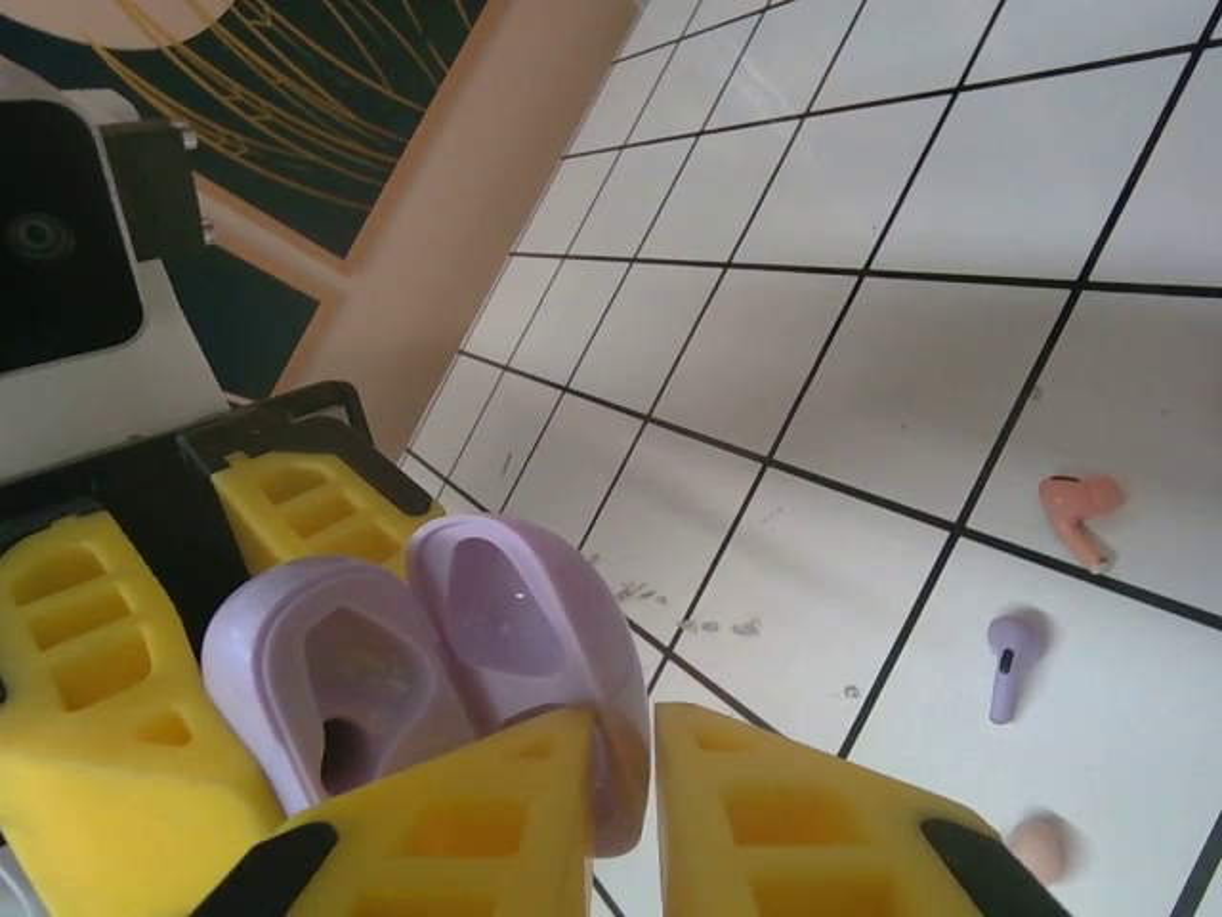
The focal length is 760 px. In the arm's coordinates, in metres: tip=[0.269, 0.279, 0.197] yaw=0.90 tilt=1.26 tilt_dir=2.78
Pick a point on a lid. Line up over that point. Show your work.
Lid: pixel (520, 612)
Spot straight below the gripper: (627, 744)
Gap right in the picture ≈ -0.001 m
Gap up in the picture ≈ 0.012 m
Picture right, in the arm's axes = (cos(yaw), sin(yaw)) = (cos(0.90), sin(0.90)) = (0.622, 0.783)
Picture up, in the arm's axes = (-sin(yaw), cos(yaw)) = (-0.783, 0.622)
Move = gap right × picture right + gap up × picture up = -0.001 × (0.622, 0.783) + 0.012 × (-0.783, 0.622) = (-0.010, 0.007) m
New position = tip + move = (0.269, 0.279) + (-0.010, 0.007) = (0.259, 0.286) m
Distance to move = √((-0.010)² + 0.007²) = 0.012 m
Lined up before moving (within 0.02 m)? 0.012 < 0.02, so yes
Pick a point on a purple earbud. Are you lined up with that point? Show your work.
Purple earbud: pixel (1007, 661)
Spot straight below the gripper: (627, 744)
Gap right in the picture ≈ -0.003 m
Gap up in the picture ≈ 0.064 m
Picture right, in the arm's axes = (cos(yaw), sin(yaw)) = (cos(0.90), sin(0.90)) = (0.622, 0.783)
Picture up, in the arm's axes = (-sin(yaw), cos(yaw)) = (-0.783, 0.622)
Move = gap right × picture right + gap up × picture up = -0.003 × (0.622, 0.783) + 0.064 × (-0.783, 0.622) = (-0.052, 0.037) m
New position = tip + move = (0.269, 0.279) + (-0.052, 0.037) = (0.217, 0.316) m
Distance to move = √((-0.052)² + 0.037²) = 0.064 m
Lined up (within 0.02 m)? 0.064 ≥ 0.02, so no
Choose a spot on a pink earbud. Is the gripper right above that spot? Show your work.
Pink earbud: pixel (1079, 512)
Spot straight below the gripper: (627, 744)
Gap right in the picture ≈ 0.031 m
Gap up in the picture ≈ 0.102 m
Picture right, in the arm's axes = (cos(yaw), sin(yaw)) = (cos(0.90), sin(0.90)) = (0.622, 0.783)
Picture up, in the arm's axes = (-sin(yaw), cos(yaw)) = (-0.783, 0.622)
Move = gap right × picture right + gap up × picture up = 0.031 × (0.622, 0.783) + 0.102 × (-0.783, 0.622) = (-0.061, 0.088) m
New position = tip + move = (0.269, 0.279) + (-0.061, 0.088) = (0.208, 0.367) m
Distance to move = √((-0.061)² + 0.088²) = 0.107 m
Lined up (within 0.02 m)? 0.107 ≥ 0.02, so no
